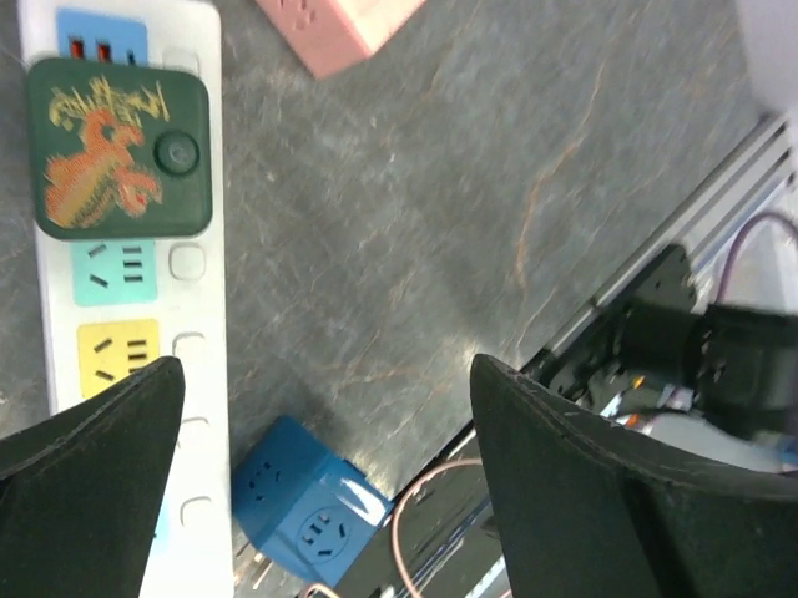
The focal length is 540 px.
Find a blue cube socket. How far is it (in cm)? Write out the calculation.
Location: (309, 511)
Opposite edges: (244, 460), (360, 551)
Apparent size = sqrt((360 - 244)^2 + (551 - 460)^2) = 147 px
True size ≈ 7.9 cm
Distance = focal length * true size / apparent size = 540 * 7.9 / 147 = 29.0 cm
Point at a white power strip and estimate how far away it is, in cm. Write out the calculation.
Location: (170, 317)
Opposite edges: (41, 300), (223, 296)
Apparent size = sqrt((223 - 41)^2 + (300 - 296)^2) = 182 px
True size ≈ 7.7 cm
Distance = focal length * true size / apparent size = 540 * 7.7 / 182 = 22.8 cm
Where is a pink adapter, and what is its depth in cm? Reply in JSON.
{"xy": [336, 31], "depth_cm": 24.6}
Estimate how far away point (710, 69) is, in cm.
47.2
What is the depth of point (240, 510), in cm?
27.9
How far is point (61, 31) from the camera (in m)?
0.21
